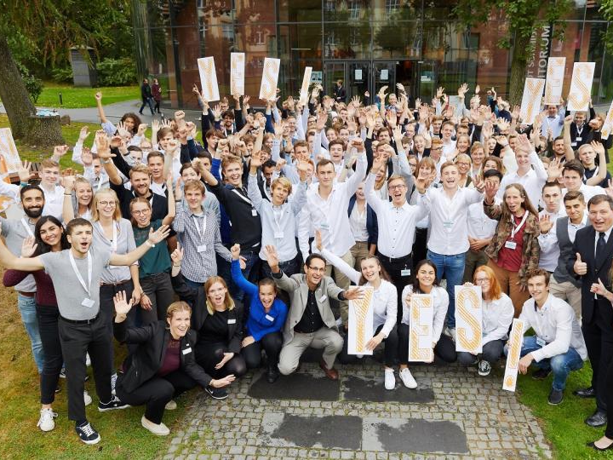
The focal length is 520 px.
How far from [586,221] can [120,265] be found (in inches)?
186

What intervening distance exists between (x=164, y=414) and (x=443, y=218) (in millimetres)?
3696

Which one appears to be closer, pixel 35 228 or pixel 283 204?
pixel 35 228

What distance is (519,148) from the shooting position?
6.60 metres

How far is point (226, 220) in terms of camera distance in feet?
21.4

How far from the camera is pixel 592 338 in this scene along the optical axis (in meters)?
4.79

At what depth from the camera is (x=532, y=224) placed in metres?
5.62

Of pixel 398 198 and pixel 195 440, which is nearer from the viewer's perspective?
pixel 195 440

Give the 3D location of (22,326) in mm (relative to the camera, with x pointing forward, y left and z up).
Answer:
(7069, 3761, -1283)

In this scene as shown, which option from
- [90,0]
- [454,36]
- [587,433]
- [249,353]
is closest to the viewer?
[587,433]

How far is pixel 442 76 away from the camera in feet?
78.6

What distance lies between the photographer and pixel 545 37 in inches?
875

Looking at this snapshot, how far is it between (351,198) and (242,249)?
162cm

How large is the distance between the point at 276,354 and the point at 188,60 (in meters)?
23.0

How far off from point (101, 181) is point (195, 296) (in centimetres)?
245

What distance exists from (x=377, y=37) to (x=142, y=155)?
1901cm

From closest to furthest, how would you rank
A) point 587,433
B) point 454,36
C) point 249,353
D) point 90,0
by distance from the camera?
1. point 587,433
2. point 249,353
3. point 90,0
4. point 454,36

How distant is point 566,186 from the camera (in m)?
6.31

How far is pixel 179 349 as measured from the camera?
5.06m

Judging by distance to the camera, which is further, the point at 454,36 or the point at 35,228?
the point at 454,36

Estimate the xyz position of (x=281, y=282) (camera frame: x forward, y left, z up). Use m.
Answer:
(5.70, 0.27, -0.58)

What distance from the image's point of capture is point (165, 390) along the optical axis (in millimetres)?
4924

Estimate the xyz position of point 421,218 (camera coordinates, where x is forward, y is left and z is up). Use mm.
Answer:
(6202, -1404, 140)
